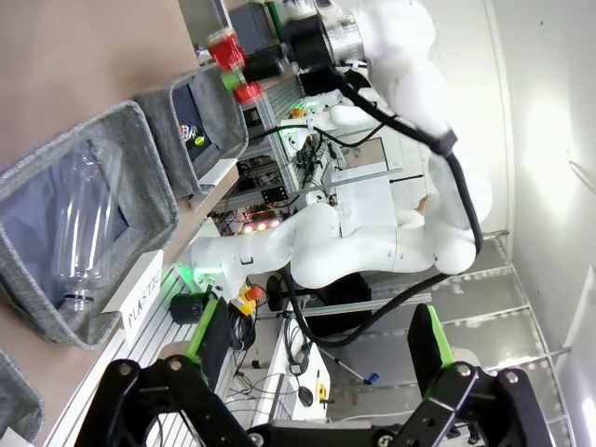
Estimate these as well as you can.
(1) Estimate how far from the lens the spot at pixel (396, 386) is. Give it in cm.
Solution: Roughly 247.4 centimeters
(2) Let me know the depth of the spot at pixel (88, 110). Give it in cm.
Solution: Roughly 45.5 centimeters
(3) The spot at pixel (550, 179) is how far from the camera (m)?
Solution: Roughly 2.051 meters
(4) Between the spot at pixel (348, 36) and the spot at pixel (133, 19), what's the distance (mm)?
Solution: Roughly 467 millimeters
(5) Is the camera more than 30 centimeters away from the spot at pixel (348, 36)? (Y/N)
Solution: Y
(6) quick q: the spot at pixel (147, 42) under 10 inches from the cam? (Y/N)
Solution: N
